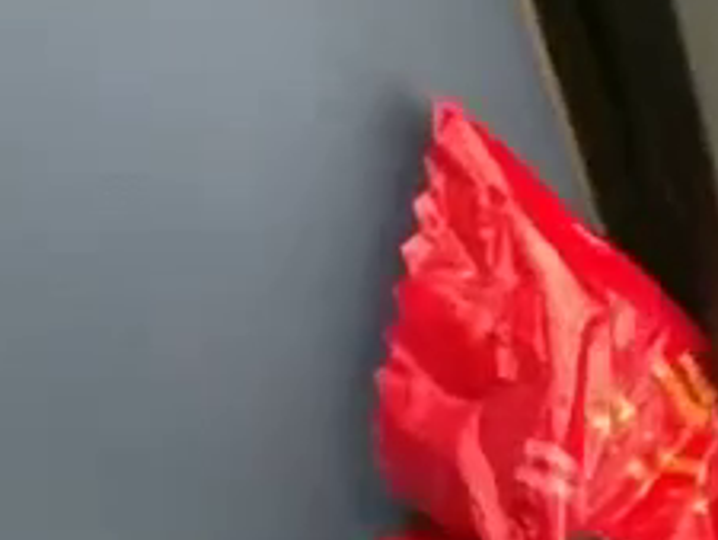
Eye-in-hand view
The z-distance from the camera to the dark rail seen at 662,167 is 9.9 cm.
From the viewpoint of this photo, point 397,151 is 9.6 cm away.
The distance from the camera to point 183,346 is 9.0 cm.
